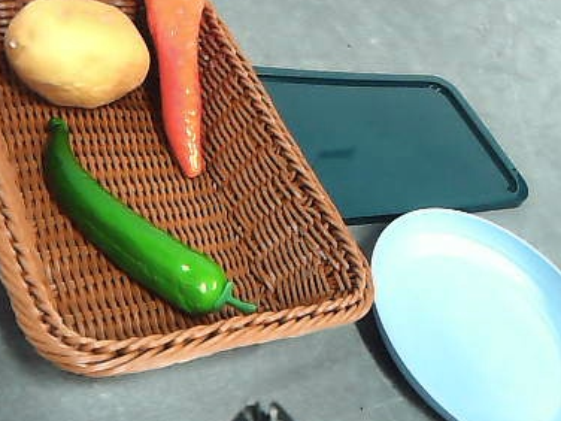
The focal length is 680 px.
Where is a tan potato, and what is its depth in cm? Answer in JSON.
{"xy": [78, 51], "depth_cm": 39.3}
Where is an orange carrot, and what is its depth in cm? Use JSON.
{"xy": [178, 63], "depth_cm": 43.3}
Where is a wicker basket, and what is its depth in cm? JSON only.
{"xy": [11, 254], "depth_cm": 30.8}
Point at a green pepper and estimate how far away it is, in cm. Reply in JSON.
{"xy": [130, 236], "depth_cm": 35.7}
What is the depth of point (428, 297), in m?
0.483
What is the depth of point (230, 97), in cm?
44.7
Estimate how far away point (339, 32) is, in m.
0.655
